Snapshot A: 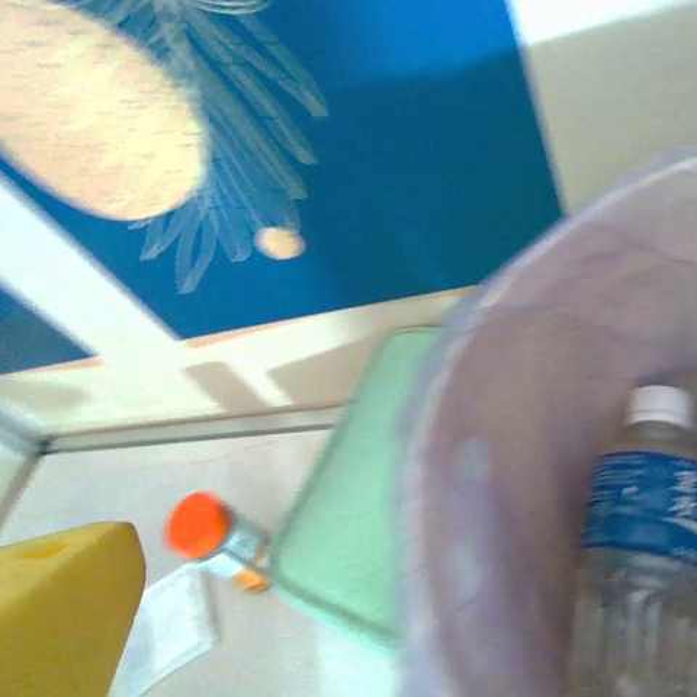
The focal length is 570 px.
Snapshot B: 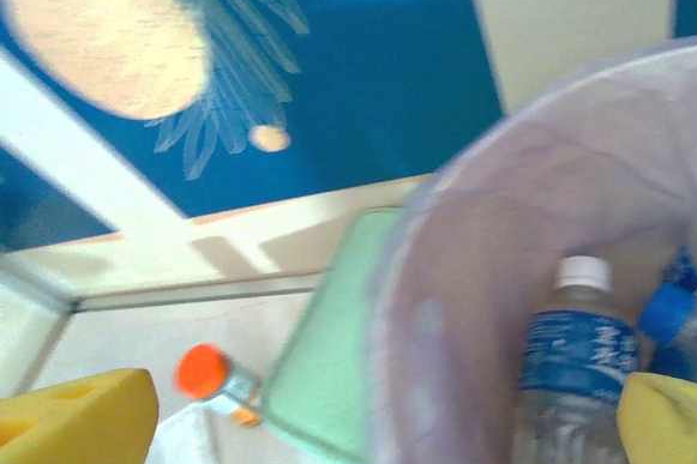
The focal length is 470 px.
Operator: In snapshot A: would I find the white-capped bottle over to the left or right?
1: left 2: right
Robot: 2
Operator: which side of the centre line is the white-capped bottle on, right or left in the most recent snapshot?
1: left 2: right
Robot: 2
